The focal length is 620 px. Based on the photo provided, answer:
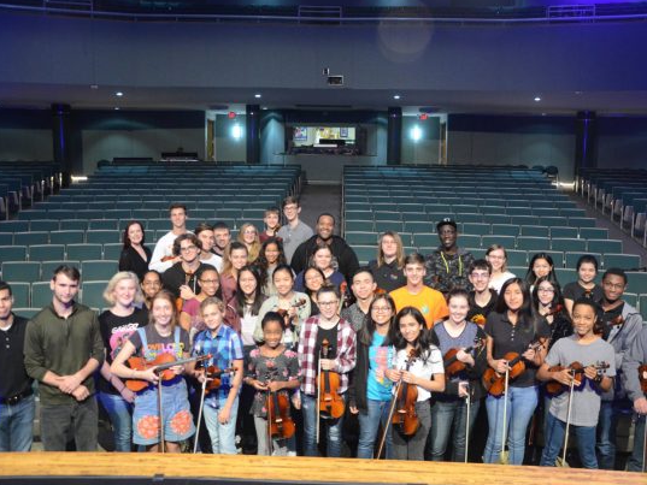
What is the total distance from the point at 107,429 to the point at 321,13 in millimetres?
11148

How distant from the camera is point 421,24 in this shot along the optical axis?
42.3 feet

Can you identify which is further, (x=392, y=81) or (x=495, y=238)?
(x=392, y=81)

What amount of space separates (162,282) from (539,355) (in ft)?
8.73

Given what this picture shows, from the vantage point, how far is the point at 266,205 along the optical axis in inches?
413

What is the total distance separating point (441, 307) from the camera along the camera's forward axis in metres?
4.22

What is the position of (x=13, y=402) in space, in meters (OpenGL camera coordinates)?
(-1.70, -0.88, -3.45)

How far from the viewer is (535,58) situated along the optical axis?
12.7 metres

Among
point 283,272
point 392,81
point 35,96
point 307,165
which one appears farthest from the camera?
point 307,165

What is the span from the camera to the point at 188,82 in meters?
13.3

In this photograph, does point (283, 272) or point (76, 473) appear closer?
point (76, 473)

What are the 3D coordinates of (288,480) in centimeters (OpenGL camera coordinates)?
(-14, -97, -252)

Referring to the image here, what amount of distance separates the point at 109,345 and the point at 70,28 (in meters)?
11.1

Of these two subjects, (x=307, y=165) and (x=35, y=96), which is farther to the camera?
(x=307, y=165)

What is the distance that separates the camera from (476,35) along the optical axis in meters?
12.9

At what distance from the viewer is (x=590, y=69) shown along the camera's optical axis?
1251 centimetres

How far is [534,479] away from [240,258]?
2.85 metres

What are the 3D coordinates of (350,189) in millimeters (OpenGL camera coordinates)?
(514, 1024, -11929)

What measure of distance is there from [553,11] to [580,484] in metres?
12.5

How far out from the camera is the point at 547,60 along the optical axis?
12.7 metres

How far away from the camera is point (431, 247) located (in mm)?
7853

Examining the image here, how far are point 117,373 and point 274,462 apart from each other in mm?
1211

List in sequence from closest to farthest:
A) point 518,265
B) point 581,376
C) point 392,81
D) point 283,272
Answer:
point 581,376
point 283,272
point 518,265
point 392,81
